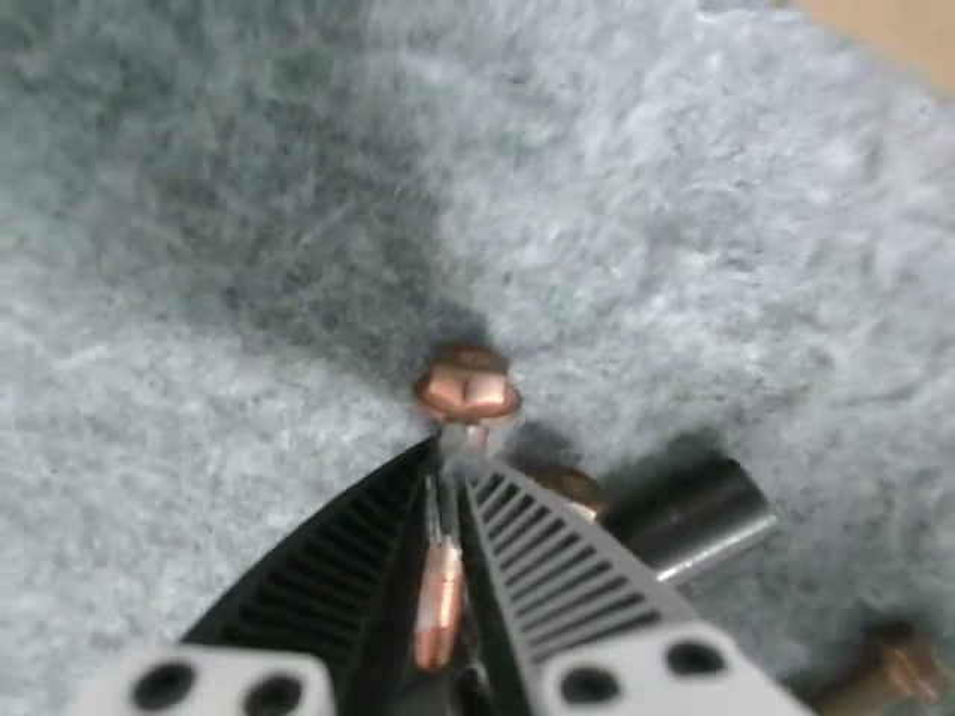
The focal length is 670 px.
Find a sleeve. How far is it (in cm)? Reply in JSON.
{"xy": [694, 515], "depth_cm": 13.4}
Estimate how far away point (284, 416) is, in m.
0.133
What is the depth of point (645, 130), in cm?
12.2
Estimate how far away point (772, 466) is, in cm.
14.4
